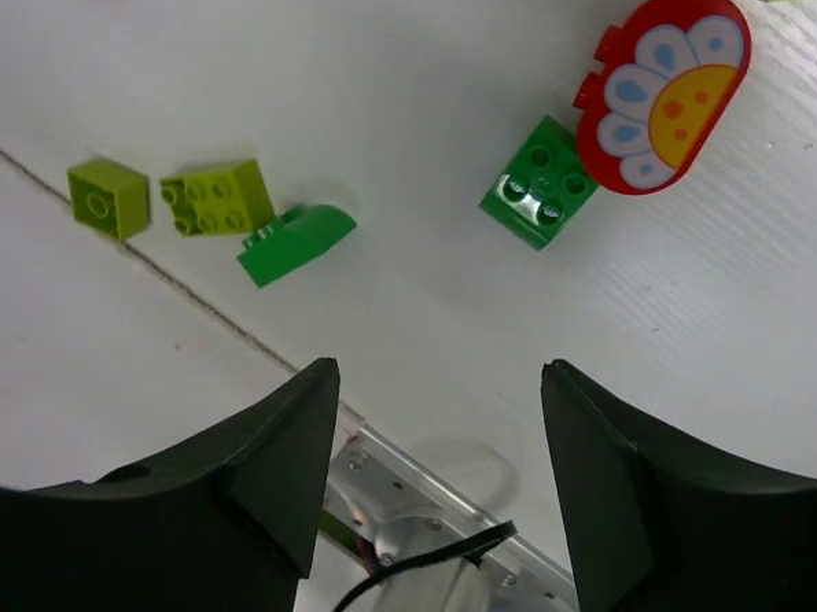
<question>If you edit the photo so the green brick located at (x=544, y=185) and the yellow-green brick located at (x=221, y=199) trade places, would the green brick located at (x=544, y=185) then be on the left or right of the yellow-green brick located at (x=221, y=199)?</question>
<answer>left</answer>
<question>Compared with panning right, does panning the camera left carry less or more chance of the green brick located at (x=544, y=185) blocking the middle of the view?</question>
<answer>less</answer>
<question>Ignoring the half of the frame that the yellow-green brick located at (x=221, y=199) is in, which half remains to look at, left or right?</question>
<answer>right</answer>
